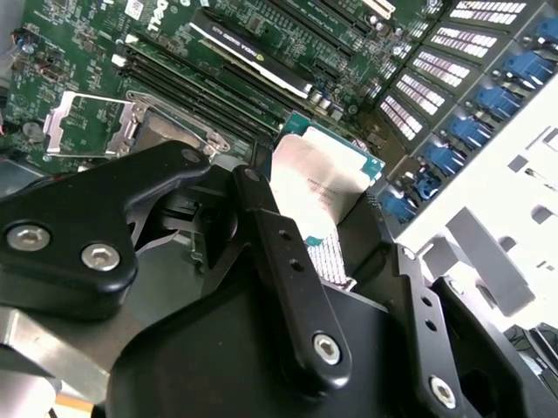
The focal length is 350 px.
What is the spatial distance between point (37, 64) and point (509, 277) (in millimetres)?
436

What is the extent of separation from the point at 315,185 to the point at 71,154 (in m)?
0.292

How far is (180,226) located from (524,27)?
0.663ft

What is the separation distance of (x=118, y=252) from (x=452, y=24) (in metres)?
0.279

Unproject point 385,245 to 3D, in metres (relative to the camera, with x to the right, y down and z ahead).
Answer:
(0.039, 0.014, 0.125)

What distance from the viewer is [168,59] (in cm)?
27.6

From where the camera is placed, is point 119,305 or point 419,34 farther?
point 419,34

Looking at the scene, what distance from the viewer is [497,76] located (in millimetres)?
189

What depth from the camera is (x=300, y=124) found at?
138 mm

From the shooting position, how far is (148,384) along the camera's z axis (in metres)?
0.051

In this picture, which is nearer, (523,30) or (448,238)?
(523,30)

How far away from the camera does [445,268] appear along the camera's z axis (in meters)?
0.383

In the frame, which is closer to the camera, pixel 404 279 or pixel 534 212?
pixel 404 279

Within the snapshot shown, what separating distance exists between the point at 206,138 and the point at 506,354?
0.287 m

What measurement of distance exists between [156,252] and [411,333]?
314mm

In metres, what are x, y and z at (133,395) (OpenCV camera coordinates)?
(-0.021, 0.028, 0.050)

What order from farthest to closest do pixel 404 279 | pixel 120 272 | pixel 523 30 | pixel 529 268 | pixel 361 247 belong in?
pixel 529 268 → pixel 523 30 → pixel 361 247 → pixel 404 279 → pixel 120 272

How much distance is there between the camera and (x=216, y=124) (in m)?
0.317

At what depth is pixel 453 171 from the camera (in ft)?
0.661

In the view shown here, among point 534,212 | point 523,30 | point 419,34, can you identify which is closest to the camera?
point 523,30

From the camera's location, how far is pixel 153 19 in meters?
0.274

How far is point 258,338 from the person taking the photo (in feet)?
0.220

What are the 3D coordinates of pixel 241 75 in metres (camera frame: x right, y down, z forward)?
(-0.031, -0.113, 0.295)
